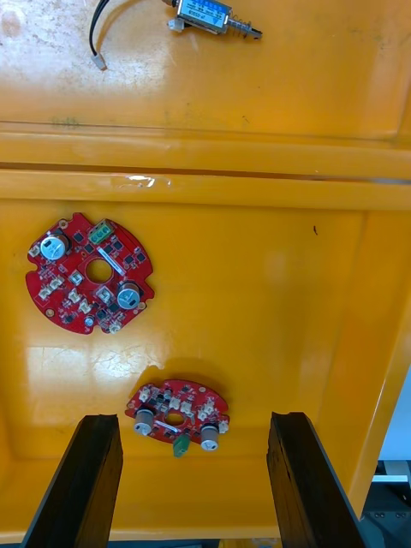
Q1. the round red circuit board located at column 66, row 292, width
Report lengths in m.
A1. roughly 0.091 m

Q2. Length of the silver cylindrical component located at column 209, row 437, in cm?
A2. roughly 2.3 cm

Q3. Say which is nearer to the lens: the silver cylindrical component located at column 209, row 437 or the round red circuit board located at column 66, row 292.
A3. the round red circuit board

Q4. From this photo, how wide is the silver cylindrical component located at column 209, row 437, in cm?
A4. roughly 1.5 cm

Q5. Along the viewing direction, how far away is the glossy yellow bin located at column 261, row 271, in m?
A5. roughly 0.265 m

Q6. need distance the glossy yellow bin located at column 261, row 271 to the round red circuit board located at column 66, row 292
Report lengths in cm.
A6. roughly 15.0 cm

